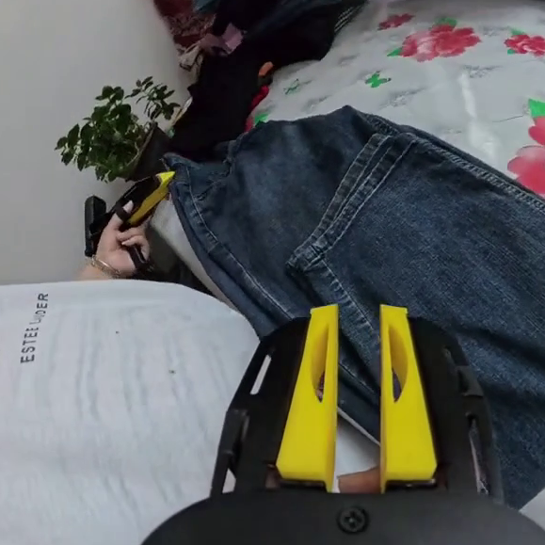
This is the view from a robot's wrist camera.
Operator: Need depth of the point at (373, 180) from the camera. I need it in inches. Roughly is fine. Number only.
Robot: 10
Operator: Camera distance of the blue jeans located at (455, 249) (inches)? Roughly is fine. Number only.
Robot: 7
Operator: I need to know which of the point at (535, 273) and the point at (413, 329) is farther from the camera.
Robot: point at (535, 273)
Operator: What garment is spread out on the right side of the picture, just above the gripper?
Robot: a pair of jeans
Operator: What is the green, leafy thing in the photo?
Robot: a potted plant
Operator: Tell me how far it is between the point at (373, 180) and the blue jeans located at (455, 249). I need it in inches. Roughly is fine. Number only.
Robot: 4
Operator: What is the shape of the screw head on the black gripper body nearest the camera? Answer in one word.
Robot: round
